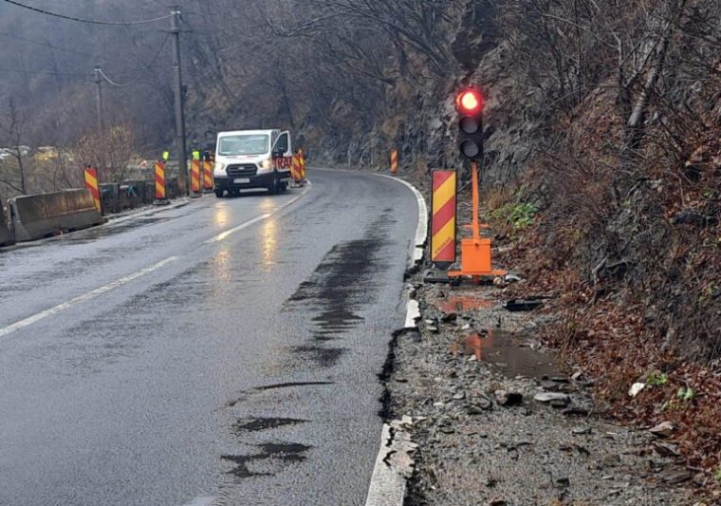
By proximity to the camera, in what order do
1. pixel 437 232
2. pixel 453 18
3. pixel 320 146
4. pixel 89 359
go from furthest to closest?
pixel 320 146, pixel 453 18, pixel 437 232, pixel 89 359

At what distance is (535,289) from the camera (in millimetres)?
10398

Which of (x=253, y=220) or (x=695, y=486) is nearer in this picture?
(x=695, y=486)

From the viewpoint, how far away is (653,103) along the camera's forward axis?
8.93 metres

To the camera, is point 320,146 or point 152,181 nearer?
point 152,181

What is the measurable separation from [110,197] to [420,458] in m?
22.3

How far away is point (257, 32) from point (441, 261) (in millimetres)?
48129

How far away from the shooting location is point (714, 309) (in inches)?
245

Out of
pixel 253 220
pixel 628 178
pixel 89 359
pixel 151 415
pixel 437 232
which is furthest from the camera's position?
pixel 253 220

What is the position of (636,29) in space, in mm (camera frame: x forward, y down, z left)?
(11742, -2854, -3528)

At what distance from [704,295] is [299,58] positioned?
2293 inches

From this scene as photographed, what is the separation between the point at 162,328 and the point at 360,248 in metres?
6.71

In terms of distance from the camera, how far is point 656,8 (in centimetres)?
1038

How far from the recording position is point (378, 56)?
5347 cm

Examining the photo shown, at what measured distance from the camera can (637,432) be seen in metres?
5.63

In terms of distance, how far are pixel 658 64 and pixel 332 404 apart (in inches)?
212

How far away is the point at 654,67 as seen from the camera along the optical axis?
9969 mm

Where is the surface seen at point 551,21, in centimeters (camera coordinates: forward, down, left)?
(1623, -410, -338)

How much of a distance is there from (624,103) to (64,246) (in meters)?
10.9

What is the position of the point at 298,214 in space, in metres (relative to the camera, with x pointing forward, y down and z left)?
(22.62, -0.96, 1.53)

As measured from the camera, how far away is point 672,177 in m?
8.12

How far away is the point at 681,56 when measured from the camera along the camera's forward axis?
875 centimetres
